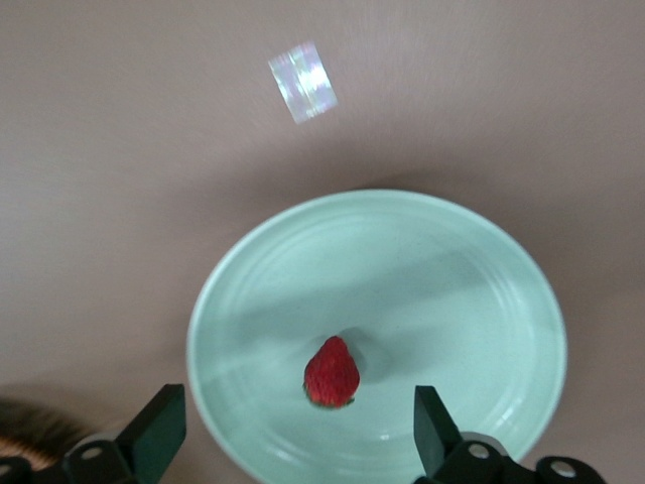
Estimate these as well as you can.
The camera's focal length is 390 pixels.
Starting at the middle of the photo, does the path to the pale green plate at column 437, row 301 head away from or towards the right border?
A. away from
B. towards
B. towards
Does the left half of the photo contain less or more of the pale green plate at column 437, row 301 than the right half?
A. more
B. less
B. less
